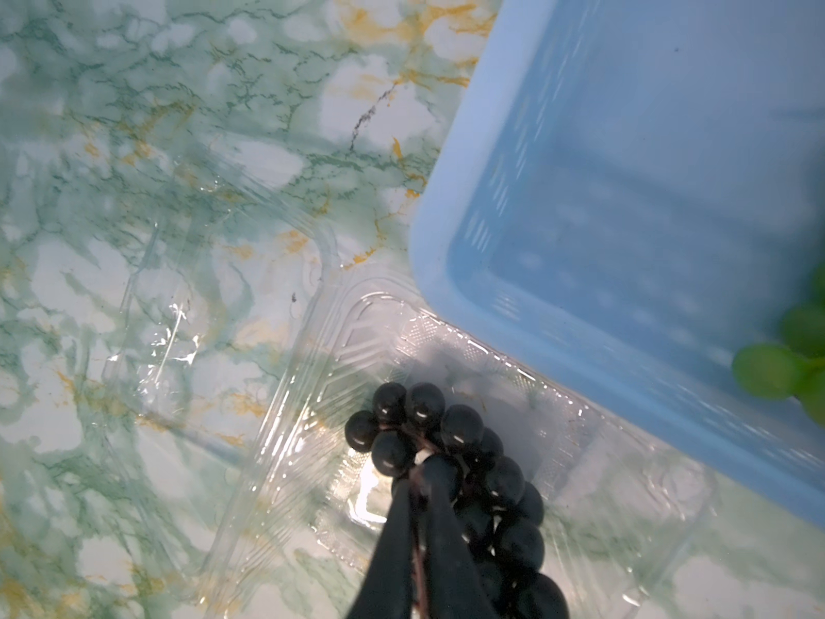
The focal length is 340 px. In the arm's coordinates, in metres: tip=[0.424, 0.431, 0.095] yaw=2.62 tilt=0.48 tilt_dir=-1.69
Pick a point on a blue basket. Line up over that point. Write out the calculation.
Blue basket: at (633, 198)
Spot straight below the gripper: (436, 430)
Offset right in the picture: about 0.080 m
Offset up in the picture: about 0.091 m
Picture right, in the arm's axes = (cos(yaw), sin(yaw)) = (cos(2.62), sin(2.62)) = (-0.867, 0.498)
Picture up, in the arm's axes = (-sin(yaw), cos(yaw)) = (-0.498, -0.867)
Move = offset right * picture right + offset up * picture up = 0.080 * (-0.867, 0.498) + 0.091 * (-0.498, -0.867) = (-0.115, -0.039) m
New position = tip + move = (0.424, 0.431) + (-0.115, -0.039) = (0.309, 0.392) m
Length of the move = sqrt((-0.115)^2 + (-0.039)^2) = 0.121 m
Lined up before the move (within 0.02 m)? 0.121 >= 0.02, so no
